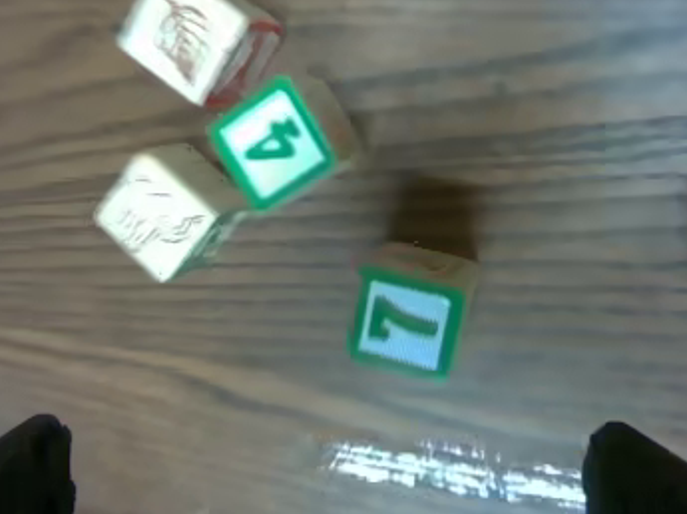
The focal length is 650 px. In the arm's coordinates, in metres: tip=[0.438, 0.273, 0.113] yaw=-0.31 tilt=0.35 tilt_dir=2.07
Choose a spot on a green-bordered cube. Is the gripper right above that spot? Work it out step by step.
Green-bordered cube: pixel (419, 281)
Going straight down, the gripper lands at: (426, 290)
Offset right in the picture ≈ -0.002 m
Offset up in the picture ≈ 0.002 m
Picture right, in the arm's axes = (cos(yaw), sin(yaw)) = (cos(-0.31), sin(-0.31)) = (0.952, -0.305)
Picture up, in the arm's axes = (-sin(yaw), cos(yaw)) = (0.305, 0.952)
Move = offset right · picture right + offset up · picture up = -0.002 · (0.952, -0.305) + 0.002 · (0.305, 0.952) = (-0.001, 0.003) m
Goal = tip + move = (0.438, 0.273) + (-0.001, 0.003) = (0.437, 0.276) m
Length of the move = √((-0.001)² + 0.003²) = 0.003 m
Lined up (within 0.02 m)? 0.003 < 0.02, so yes
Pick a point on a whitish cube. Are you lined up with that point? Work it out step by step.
Whitish cube: pixel (172, 212)
Going straight down, the gripper lands at: (426, 290)
Offset right in the picture ≈ -0.077 m
Offset up in the picture ≈ 0.017 m
Picture right, in the arm's axes = (cos(yaw), sin(yaw)) = (cos(-0.31), sin(-0.31)) = (0.952, -0.305)
Picture up, in the arm's axes = (-sin(yaw), cos(yaw)) = (0.305, 0.952)
Move = offset right · picture right + offset up · picture up = -0.077 · (0.952, -0.305) + 0.017 · (0.305, 0.952) = (-0.068, 0.040) m
Goal = tip + move = (0.438, 0.273) + (-0.068, 0.040) = (0.370, 0.313) m
Length of the move = √((-0.068)² + 0.040²) = 0.079 m
Lined up (within 0.02 m)? 0.079 ≥ 0.02, so no
